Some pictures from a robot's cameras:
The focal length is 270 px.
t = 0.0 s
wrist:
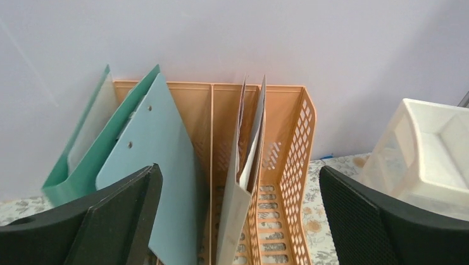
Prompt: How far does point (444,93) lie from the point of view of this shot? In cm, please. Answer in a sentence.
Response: Relative to the camera, point (444,93) sits at a depth of 68.0 cm.

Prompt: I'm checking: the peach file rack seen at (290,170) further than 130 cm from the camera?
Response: No.

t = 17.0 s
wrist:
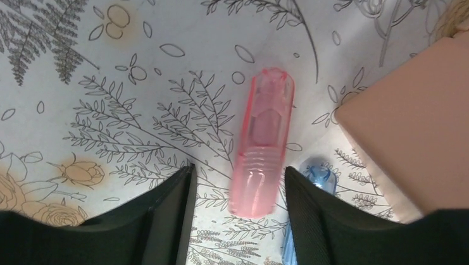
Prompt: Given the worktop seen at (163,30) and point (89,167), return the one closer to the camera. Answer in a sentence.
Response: Weighing the worktop seen at (163,30) against point (89,167) for camera distance, the nearer is the worktop seen at (163,30).

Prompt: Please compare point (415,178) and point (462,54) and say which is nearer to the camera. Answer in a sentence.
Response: Depth-wise, of point (415,178) and point (462,54), the nearer is point (415,178).

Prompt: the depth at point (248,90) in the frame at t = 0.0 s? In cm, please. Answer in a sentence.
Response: Along the camera's viewing axis, point (248,90) in the frame at t = 0.0 s is 46.6 cm out.

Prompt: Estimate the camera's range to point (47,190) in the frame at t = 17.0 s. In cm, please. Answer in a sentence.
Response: Point (47,190) in the frame at t = 17.0 s has a depth from the camera of 15.0 cm.

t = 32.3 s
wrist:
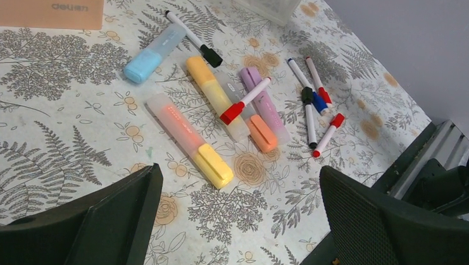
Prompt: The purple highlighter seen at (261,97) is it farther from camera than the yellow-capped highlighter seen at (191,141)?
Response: Yes.

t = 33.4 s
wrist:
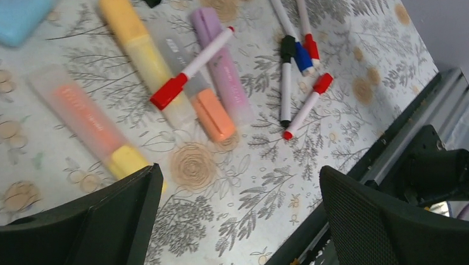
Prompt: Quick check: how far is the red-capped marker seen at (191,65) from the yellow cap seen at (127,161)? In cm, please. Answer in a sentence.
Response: As the crow flies, the red-capped marker seen at (191,65) to the yellow cap seen at (127,161) is 9.1 cm.

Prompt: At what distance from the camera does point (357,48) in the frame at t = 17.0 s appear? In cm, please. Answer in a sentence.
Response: Measured from the camera, point (357,48) in the frame at t = 17.0 s is 12.6 cm away.

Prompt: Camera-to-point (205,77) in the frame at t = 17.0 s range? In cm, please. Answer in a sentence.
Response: The z-distance from the camera to point (205,77) in the frame at t = 17.0 s is 12.7 cm.

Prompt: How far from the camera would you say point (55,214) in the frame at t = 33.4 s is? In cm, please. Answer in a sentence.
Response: Point (55,214) in the frame at t = 33.4 s appears at a camera distance of 8.0 cm.

